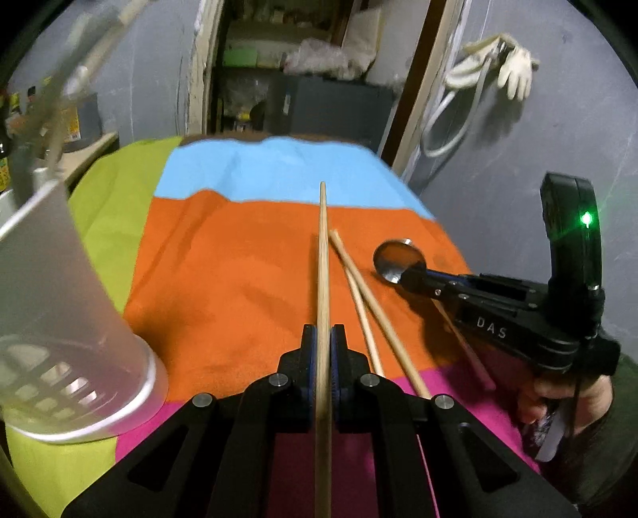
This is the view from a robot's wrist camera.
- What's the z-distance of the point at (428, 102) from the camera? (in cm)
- 61.9 cm.
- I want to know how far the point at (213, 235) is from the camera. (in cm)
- 19.7 cm.
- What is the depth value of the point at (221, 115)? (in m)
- 1.310 m.
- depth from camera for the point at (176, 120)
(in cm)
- 46.8 cm.
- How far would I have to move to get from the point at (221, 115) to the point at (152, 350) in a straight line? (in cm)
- 169.8 cm.
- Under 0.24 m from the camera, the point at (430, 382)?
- Yes.
